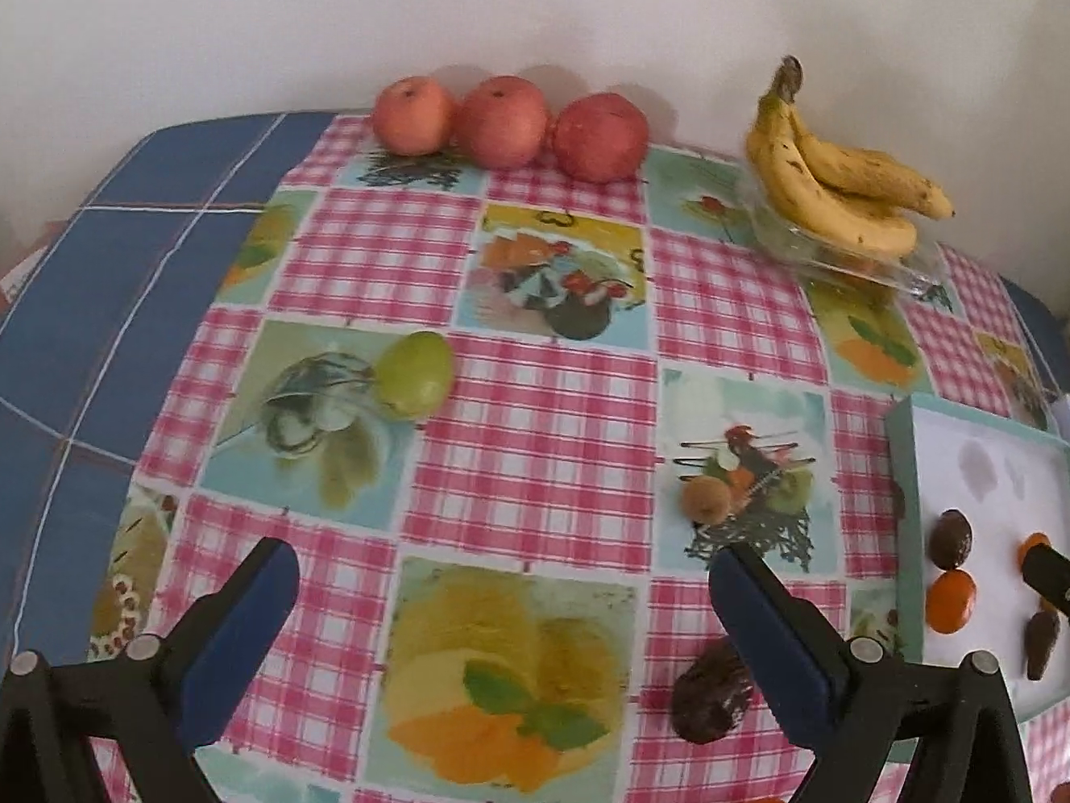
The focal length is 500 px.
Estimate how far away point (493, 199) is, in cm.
34.6
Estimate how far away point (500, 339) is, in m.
0.284
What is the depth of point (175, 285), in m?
0.305
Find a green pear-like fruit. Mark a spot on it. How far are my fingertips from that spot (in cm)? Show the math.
Where the fingertips would meet: at (498, 525), depth ≈ 13.1 cm
Green pear-like fruit: at (417, 369), depth ≈ 23.8 cm
Forward = object depth - fingertip depth = 23.8 - 13.1 = 10.7 cm
Right of the fingertips ≈ -3.9 cm
Down from the fingertips ≈ -4.8 cm
Distance = sqrt(forward^2 + right^2 + down^2) = sqrt(10.7^2 + (-3.9)^2 + (-4.8)^2) = 12.4 cm
